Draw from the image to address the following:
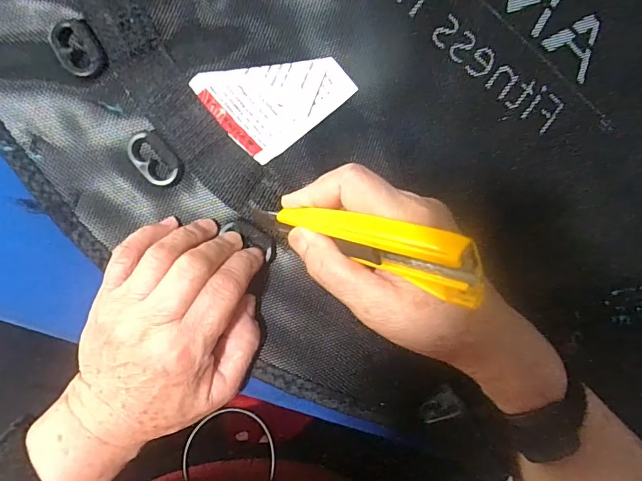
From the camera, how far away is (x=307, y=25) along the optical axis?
31.3 cm

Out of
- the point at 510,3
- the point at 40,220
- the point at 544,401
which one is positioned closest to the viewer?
the point at 544,401

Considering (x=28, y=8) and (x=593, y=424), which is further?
(x=28, y=8)

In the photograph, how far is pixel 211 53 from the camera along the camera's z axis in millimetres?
309

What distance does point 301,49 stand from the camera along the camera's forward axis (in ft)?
1.036

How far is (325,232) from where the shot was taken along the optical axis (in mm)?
236

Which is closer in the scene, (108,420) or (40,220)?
(108,420)

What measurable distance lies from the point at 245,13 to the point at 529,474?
0.366 m

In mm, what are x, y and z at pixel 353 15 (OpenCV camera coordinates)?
(24, -161, 312)

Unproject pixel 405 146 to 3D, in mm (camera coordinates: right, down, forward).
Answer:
(65, -71, 325)

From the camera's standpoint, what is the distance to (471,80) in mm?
324

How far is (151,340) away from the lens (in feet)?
0.794

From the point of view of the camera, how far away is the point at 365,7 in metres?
0.311

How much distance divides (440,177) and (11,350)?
1.466 feet

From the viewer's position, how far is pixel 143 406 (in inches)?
10.01

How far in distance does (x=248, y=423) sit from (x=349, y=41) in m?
0.449

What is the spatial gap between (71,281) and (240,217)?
117mm

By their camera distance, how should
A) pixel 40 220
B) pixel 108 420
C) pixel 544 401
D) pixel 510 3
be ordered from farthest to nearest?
pixel 510 3 > pixel 40 220 > pixel 108 420 > pixel 544 401

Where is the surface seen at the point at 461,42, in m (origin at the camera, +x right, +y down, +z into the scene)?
(0.106, -0.149, 0.322)

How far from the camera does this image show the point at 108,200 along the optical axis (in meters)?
0.296

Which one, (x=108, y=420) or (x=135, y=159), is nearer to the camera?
(x=108, y=420)

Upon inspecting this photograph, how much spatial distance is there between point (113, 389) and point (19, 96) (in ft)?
0.655

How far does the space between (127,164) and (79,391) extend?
14.8cm
